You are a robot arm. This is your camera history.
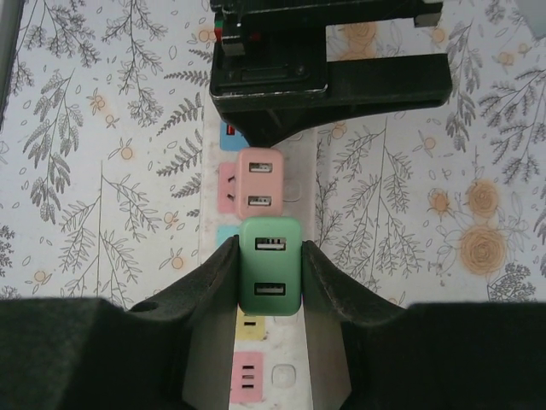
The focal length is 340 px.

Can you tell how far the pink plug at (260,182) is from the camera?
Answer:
around 7.1 inches
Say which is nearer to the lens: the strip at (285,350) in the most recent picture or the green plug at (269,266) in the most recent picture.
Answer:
the green plug
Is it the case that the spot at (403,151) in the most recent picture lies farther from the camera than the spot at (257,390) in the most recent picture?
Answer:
yep
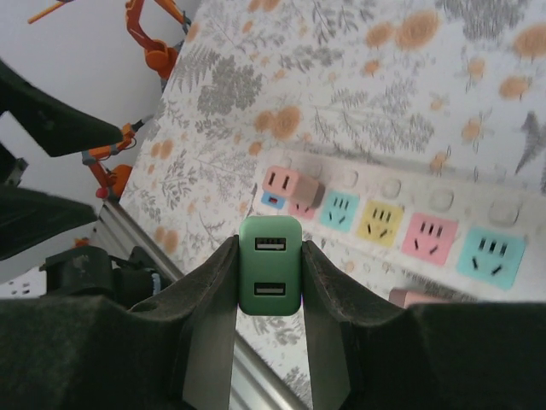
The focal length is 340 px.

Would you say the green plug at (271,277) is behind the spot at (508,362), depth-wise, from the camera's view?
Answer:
yep
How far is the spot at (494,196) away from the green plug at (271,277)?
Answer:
around 7.4 inches
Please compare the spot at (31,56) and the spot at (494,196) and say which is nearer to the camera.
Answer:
the spot at (494,196)
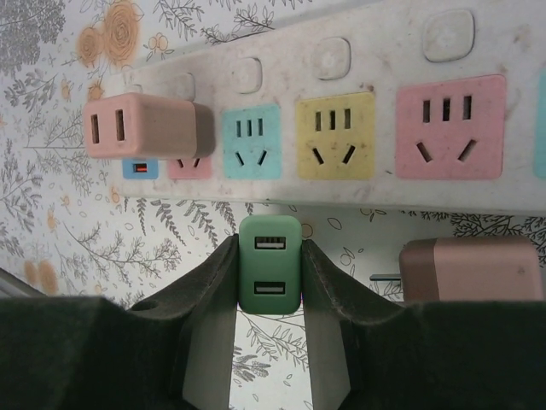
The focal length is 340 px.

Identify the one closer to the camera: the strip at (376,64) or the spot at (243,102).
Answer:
the strip at (376,64)
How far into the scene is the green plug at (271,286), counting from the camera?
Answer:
around 5.3 inches
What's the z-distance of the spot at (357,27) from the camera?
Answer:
around 5.0 inches
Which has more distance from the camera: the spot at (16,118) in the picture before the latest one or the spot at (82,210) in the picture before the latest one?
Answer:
the spot at (16,118) in the picture before the latest one
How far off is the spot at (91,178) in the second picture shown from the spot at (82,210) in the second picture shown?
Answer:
around 21.6 inches
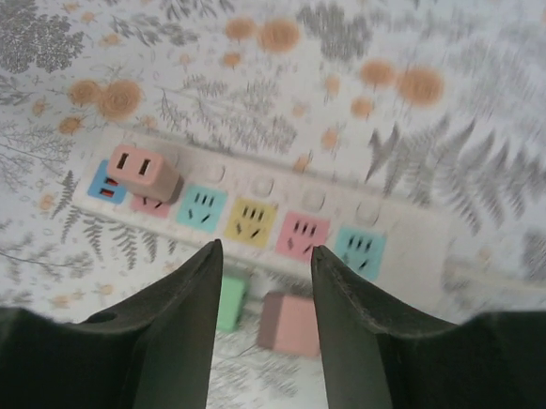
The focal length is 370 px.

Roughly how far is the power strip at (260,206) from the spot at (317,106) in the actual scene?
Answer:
around 4.7 inches
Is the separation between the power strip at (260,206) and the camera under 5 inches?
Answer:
nope
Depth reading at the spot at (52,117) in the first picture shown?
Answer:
around 9.5 inches
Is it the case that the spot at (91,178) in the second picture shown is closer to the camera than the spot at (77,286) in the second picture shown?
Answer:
nope
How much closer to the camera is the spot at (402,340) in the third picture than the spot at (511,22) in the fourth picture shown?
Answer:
12.2 inches
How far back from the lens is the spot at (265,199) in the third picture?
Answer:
around 6.3 inches
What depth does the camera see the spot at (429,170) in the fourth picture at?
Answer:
around 12.4 inches
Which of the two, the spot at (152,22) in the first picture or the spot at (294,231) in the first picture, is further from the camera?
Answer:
the spot at (152,22) in the first picture
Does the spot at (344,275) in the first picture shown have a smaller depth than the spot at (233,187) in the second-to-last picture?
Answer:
yep
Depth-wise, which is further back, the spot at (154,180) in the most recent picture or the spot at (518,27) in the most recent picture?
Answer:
the spot at (518,27) in the most recent picture
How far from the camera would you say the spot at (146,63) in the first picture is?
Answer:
around 9.8 inches
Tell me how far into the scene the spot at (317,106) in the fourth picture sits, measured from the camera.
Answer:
around 13.5 inches
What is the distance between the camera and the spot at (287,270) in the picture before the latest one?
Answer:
around 5.3 inches
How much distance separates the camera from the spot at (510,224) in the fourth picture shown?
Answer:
around 11.6 inches
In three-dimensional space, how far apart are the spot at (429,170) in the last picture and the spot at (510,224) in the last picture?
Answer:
around 3.0 inches
